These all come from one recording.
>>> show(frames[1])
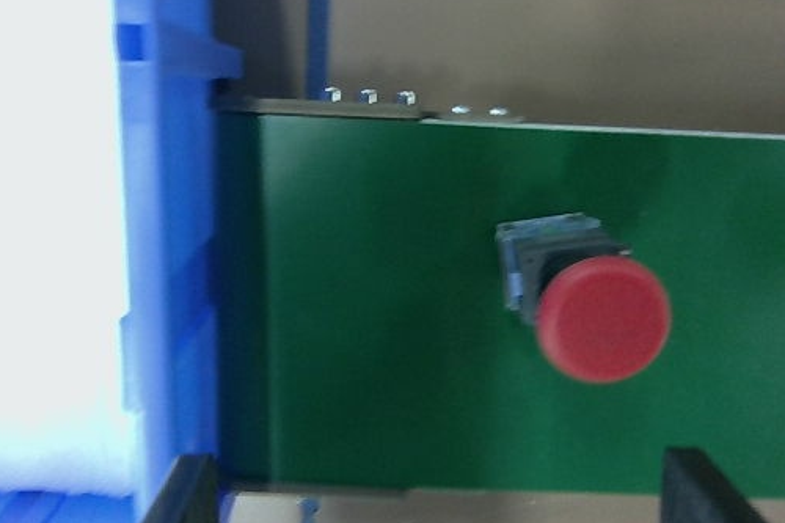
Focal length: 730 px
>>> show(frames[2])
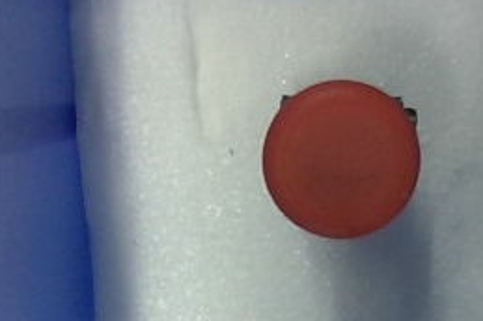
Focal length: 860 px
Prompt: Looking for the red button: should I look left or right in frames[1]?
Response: right

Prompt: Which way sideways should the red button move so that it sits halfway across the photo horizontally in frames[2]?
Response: left

